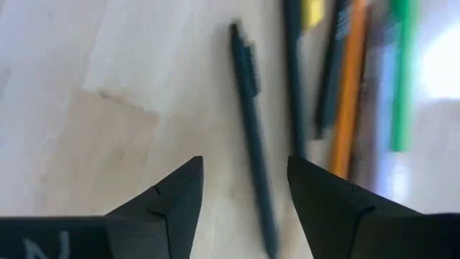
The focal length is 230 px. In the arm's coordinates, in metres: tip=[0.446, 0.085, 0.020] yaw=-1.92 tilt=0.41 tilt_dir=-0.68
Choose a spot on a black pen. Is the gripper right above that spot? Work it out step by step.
Black pen: pixel (253, 144)
Spot straight below the gripper: (242, 163)
Error right in the image ≈ 0.007 m
Error up in the image ≈ 0.011 m
Image right, in the arm's axes = (cos(yaw), sin(yaw)) = (cos(-1.92), sin(-1.92)) = (-0.342, -0.940)
Image up, in the arm's axes = (-sin(yaw), cos(yaw)) = (0.940, -0.342)
Move = error right * image right + error up * image up = 0.007 * (-0.342, -0.940) + 0.011 * (0.940, -0.342) = (0.008, -0.010) m
Target = tip + move = (0.446, 0.085) + (0.008, -0.010) = (0.454, 0.075) m
Distance to move = sqrt(0.008^2 + (-0.010)^2) = 0.013 m
Lined up (within 0.02 m)? 0.013 < 0.02, so yes
